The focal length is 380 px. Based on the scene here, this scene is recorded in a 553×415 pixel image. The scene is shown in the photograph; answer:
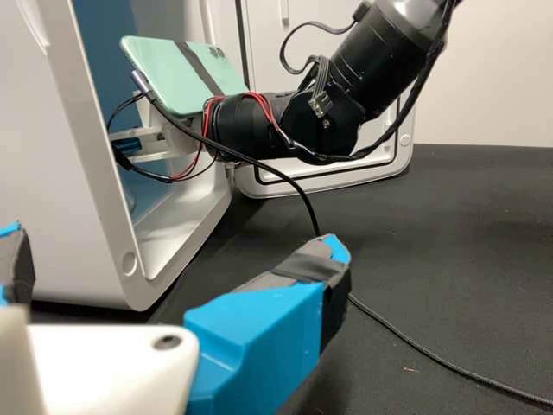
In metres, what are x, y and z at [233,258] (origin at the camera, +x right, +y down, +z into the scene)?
(-0.042, 0.052, 0.401)

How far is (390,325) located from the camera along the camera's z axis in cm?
29.4

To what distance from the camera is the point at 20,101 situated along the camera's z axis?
235mm

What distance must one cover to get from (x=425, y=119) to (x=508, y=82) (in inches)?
4.83

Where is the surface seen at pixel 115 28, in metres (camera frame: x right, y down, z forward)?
(-0.162, -0.184, 0.400)

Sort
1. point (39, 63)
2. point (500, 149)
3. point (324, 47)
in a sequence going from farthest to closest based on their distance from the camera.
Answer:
point (500, 149) → point (324, 47) → point (39, 63)

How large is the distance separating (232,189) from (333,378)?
0.312m

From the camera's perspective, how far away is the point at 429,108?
25.05 inches

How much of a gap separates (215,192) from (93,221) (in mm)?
239

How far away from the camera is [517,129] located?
0.608m

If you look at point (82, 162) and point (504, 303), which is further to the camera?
point (504, 303)

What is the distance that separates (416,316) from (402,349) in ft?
0.127

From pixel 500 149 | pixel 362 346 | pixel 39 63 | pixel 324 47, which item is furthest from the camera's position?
pixel 500 149

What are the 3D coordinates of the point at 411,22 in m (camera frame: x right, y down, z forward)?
(0.091, -0.123, 0.259)

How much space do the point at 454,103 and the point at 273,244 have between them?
40.7 cm

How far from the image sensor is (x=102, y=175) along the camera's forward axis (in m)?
0.263

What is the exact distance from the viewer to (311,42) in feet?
1.528

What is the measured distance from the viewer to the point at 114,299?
298 mm

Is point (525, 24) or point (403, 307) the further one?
point (525, 24)

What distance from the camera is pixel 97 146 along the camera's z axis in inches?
10.10

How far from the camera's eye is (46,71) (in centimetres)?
22.3

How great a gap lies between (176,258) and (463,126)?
51.0 cm
